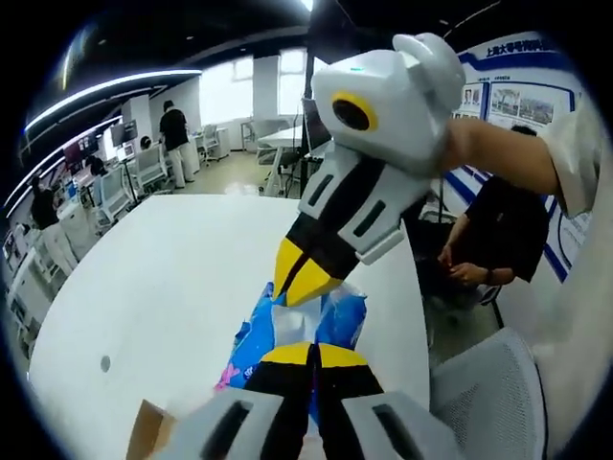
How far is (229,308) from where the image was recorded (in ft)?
1.119

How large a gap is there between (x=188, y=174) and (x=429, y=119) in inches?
143.87

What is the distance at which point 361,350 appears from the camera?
29.1 cm

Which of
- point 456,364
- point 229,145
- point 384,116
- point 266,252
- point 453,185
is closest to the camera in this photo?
point 384,116

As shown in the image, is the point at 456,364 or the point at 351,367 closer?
the point at 351,367

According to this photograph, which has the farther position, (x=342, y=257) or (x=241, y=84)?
(x=241, y=84)

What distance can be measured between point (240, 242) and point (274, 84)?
167.87 inches

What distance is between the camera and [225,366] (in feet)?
0.837

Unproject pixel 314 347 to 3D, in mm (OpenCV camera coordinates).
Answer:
(-1, 58, 112)

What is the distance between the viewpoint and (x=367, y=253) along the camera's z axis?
115 millimetres

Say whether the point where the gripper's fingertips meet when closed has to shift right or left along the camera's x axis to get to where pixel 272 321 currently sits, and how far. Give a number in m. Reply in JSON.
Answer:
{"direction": "left", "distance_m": 0.027}

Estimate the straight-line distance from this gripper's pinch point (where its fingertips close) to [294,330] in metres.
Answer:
0.013

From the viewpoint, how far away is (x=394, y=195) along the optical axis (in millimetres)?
109

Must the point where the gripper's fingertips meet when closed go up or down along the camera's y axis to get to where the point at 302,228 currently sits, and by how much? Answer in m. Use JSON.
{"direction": "up", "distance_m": 0.065}

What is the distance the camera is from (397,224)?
108mm

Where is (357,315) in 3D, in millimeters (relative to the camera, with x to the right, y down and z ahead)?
(30, 48, 140)

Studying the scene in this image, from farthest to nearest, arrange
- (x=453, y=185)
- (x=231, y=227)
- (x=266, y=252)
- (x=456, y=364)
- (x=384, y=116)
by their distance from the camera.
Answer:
(x=453, y=185)
(x=231, y=227)
(x=266, y=252)
(x=456, y=364)
(x=384, y=116)

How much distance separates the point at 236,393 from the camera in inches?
2.08

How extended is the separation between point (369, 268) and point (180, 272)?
17.27 inches

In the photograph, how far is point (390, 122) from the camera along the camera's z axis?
0.074 m

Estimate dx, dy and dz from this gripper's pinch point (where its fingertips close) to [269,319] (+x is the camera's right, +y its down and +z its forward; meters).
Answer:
(-0.030, -0.002, 0.008)

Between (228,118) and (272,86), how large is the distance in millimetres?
1213

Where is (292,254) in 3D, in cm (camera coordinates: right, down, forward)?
(-1.6, 0.3, 13.7)

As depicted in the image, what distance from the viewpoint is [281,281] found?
0.139m

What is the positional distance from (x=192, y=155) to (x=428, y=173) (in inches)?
147.76

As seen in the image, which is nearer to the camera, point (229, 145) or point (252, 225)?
point (252, 225)

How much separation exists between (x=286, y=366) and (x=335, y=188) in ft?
0.362
